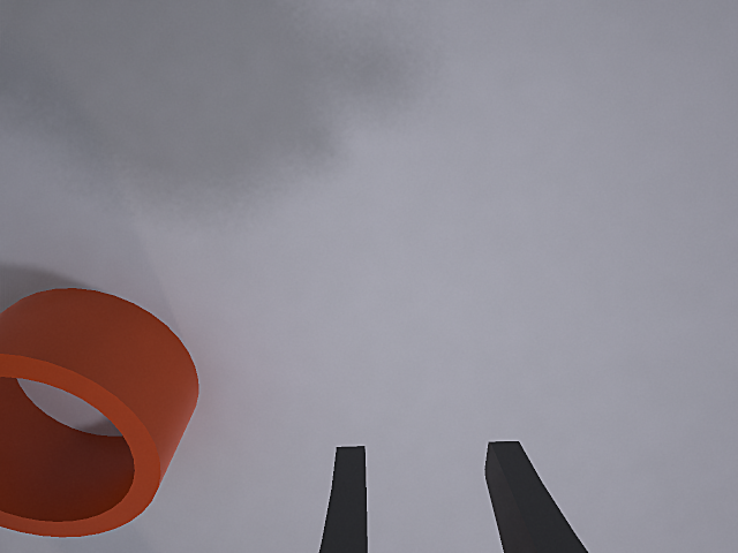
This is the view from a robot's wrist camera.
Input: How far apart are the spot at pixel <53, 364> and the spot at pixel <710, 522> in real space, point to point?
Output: Around 357mm.
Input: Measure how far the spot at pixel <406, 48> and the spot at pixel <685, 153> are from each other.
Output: Around 116mm.
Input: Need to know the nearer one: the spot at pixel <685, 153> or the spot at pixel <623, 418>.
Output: The spot at pixel <685, 153>.
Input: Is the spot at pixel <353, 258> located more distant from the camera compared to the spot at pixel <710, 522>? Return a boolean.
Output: False
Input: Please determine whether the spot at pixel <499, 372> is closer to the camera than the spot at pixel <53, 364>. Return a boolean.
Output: False
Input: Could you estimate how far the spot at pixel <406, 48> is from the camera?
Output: Around 160mm.
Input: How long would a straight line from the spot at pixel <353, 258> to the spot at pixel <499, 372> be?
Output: Around 94mm.
